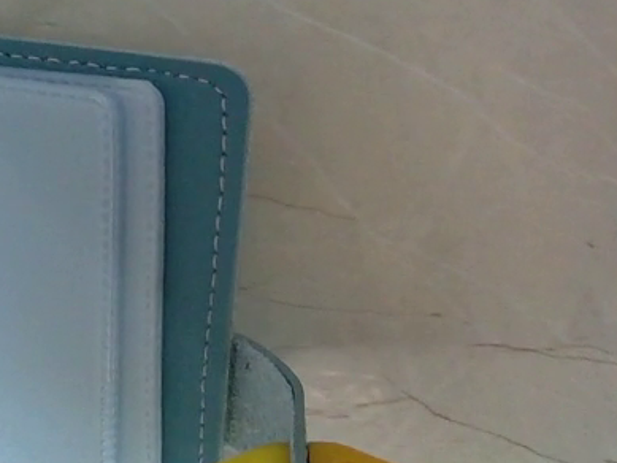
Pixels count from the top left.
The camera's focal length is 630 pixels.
By what amount is point (601, 436) deeper than point (330, 444)? About 3.1 cm.
Compute the norm of the vector from point (156, 45) to point (241, 46). It's about 1.4 cm.
distance from camera to point (156, 45)? 9.9 cm or so.
Which is closer: point (416, 440), point (241, 46)? Point (241, 46) is nearer the lens.
What's the length of the vector from point (286, 240) to point (601, 436)? Close to 7.2 cm.
Work out how far point (286, 240) is from the camera's viewpoint. I'd say 10.8 cm.
Work out how far point (264, 175) is from the camera's viewpoint. Depth: 10.5 cm.
